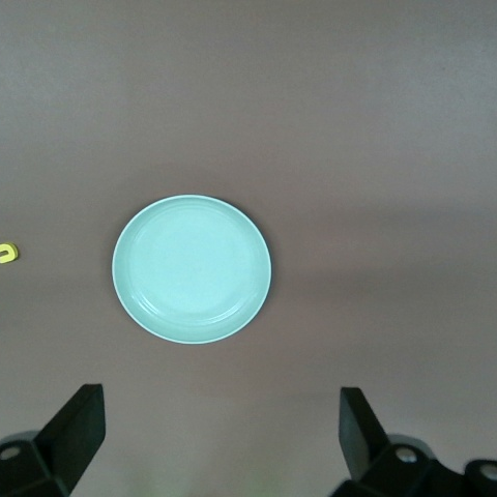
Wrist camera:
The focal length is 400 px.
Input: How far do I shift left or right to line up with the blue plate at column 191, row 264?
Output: Left by 6.5 cm
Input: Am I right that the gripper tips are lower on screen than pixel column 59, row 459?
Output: No
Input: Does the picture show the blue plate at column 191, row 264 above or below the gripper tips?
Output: Above
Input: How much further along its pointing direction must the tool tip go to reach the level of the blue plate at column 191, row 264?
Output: 36.0 cm
